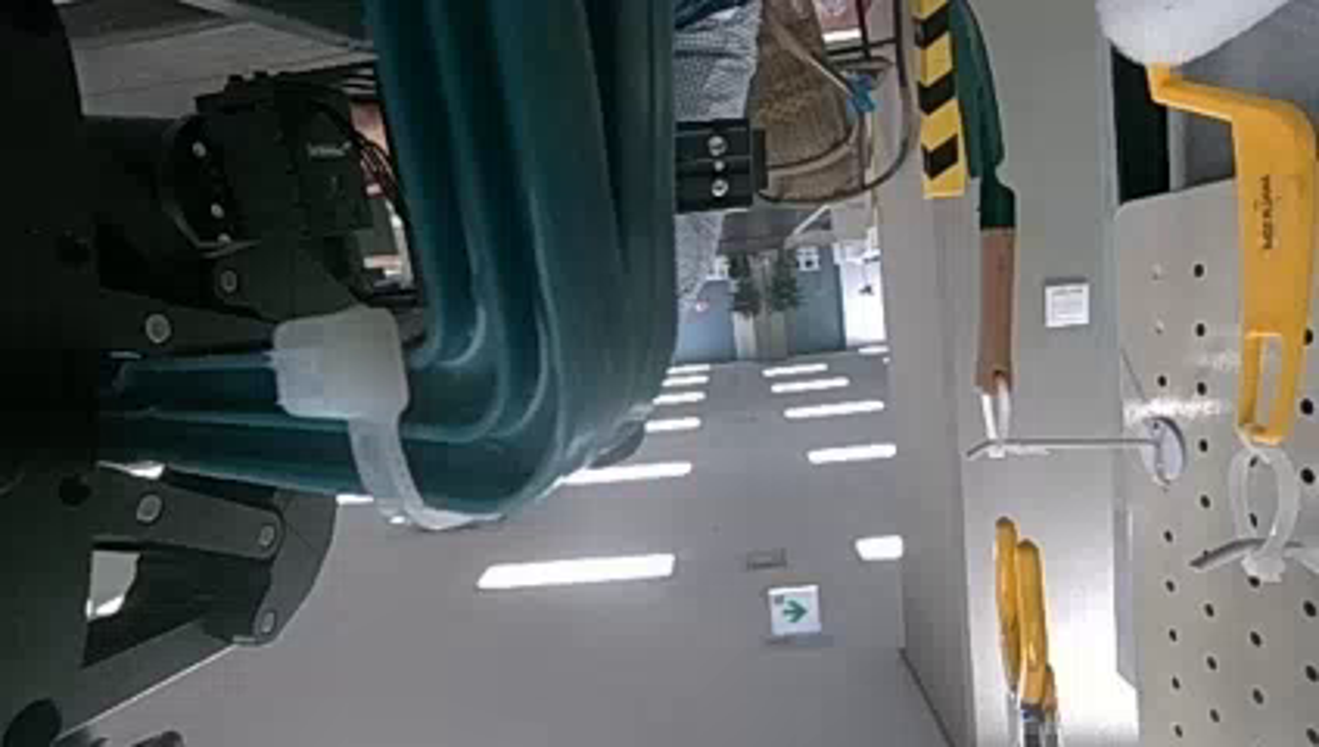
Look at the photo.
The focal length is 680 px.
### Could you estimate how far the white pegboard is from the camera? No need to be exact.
33cm

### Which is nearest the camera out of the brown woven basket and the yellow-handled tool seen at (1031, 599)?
the yellow-handled tool

